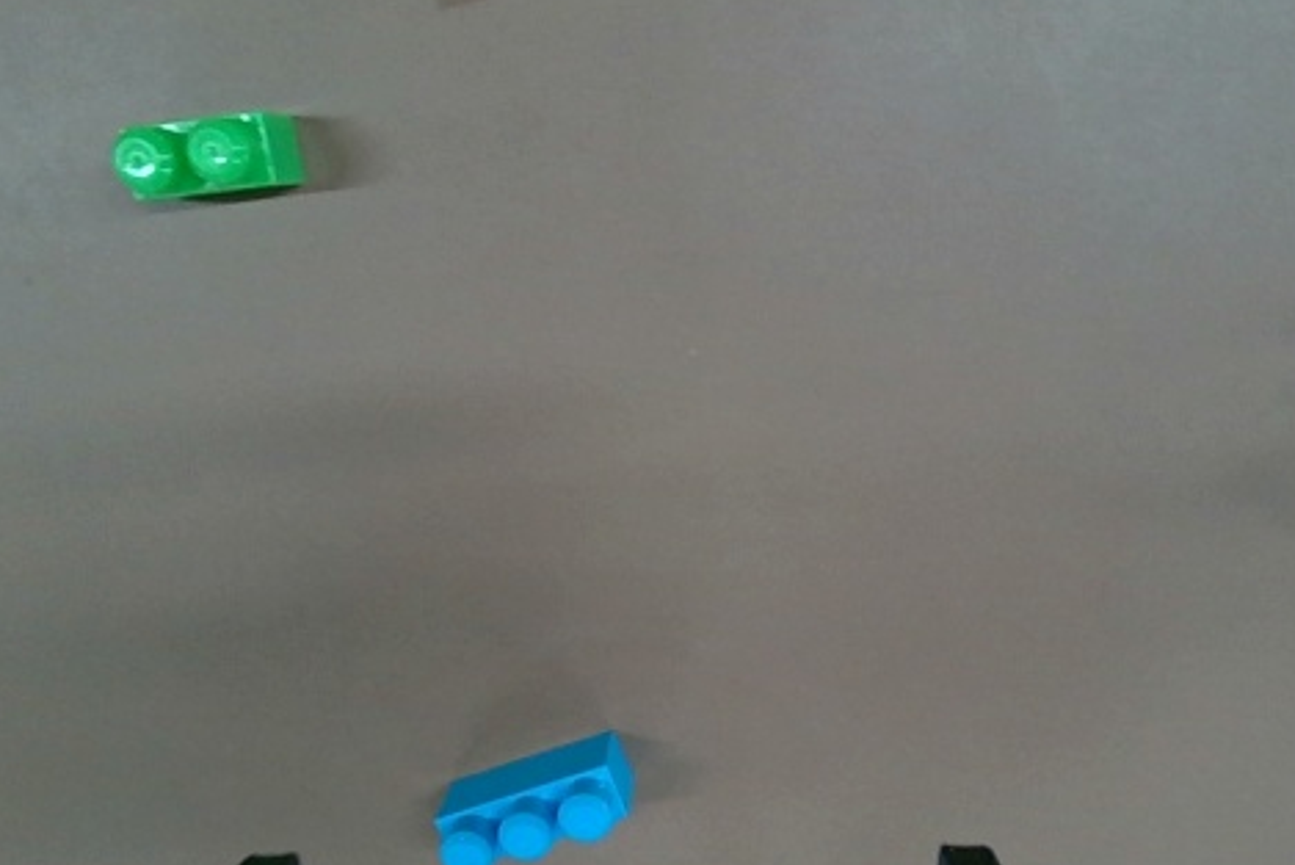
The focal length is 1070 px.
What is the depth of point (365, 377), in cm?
52.0
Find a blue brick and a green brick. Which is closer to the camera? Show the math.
Blue brick: pixel (534, 805), depth ≈ 53.3 cm
Green brick: pixel (205, 158), depth ≈ 44.1 cm
Depths: 44.1 < 53.3
Closer to the camera: green brick
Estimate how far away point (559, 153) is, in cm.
49.3
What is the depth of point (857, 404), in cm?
52.4
